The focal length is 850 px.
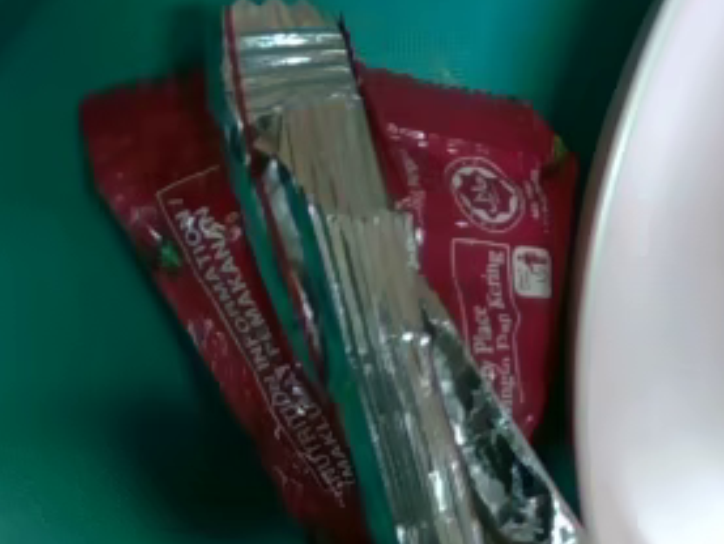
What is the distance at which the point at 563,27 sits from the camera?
0.349 feet

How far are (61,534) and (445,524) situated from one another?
0.175ft

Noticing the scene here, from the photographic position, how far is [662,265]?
0.345 feet

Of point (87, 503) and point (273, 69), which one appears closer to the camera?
point (273, 69)

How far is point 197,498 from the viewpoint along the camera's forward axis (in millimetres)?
108

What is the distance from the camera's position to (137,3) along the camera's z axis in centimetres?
9.6

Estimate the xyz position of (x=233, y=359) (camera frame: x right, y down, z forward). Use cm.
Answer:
(-1.3, 0.9, 9.0)

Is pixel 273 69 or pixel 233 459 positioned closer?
pixel 273 69

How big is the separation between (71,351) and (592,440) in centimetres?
6.2

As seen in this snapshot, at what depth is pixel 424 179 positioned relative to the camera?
0.304 ft

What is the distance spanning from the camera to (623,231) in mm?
101

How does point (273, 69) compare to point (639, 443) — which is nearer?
point (273, 69)

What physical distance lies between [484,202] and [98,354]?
0.157 feet

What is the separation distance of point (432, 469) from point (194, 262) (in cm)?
3.3

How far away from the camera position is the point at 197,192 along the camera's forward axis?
0.090 metres

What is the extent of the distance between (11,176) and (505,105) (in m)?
0.055

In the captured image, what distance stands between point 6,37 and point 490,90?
53 mm

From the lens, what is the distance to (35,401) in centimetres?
10.2

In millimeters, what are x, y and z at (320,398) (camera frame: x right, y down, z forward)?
(-4, 12, 84)

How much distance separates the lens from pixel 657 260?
105mm

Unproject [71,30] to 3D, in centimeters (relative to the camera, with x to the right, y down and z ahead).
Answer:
(-3.0, -2.5, 9.5)
